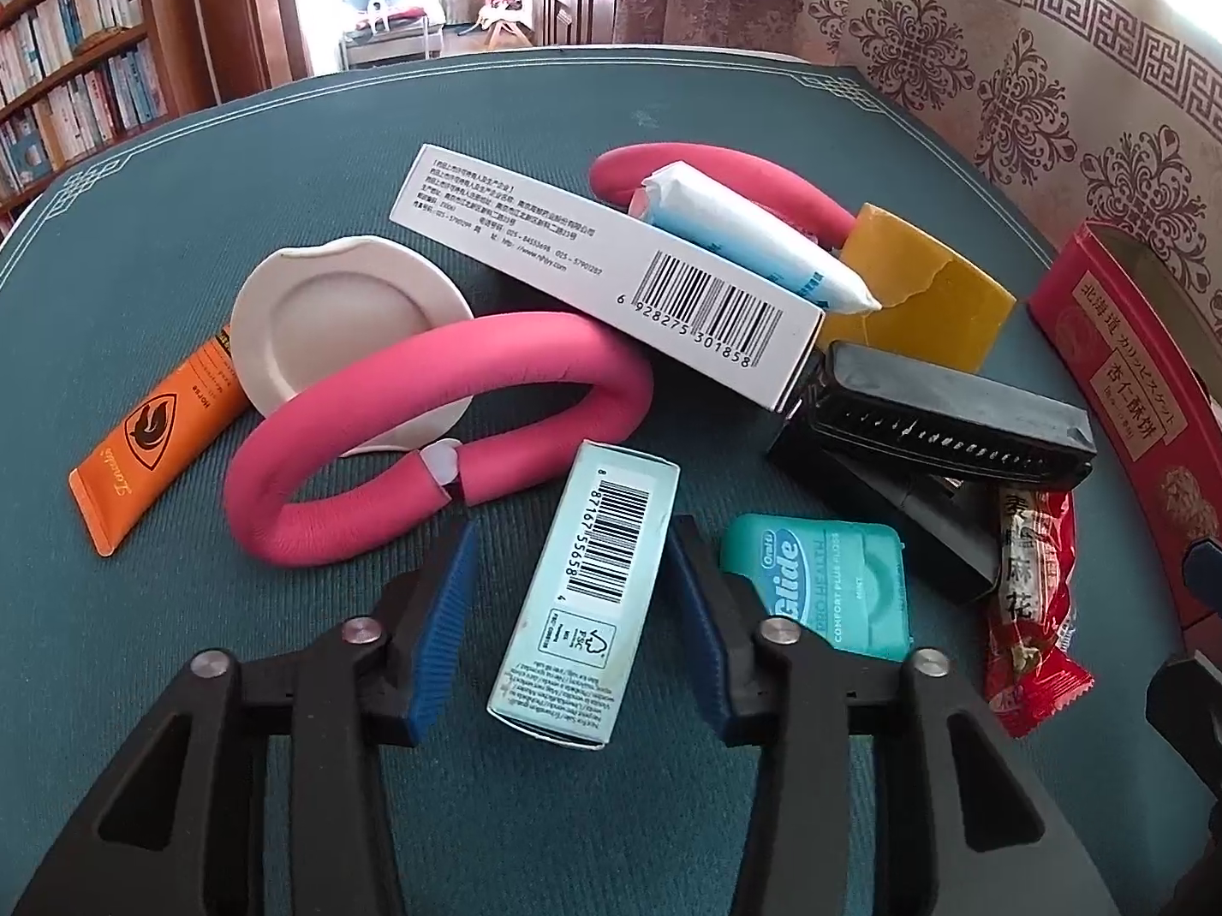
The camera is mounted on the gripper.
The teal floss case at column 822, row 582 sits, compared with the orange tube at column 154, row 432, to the right in the photo.
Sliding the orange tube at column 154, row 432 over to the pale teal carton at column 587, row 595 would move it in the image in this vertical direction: down.
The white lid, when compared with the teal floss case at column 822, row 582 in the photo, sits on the left.
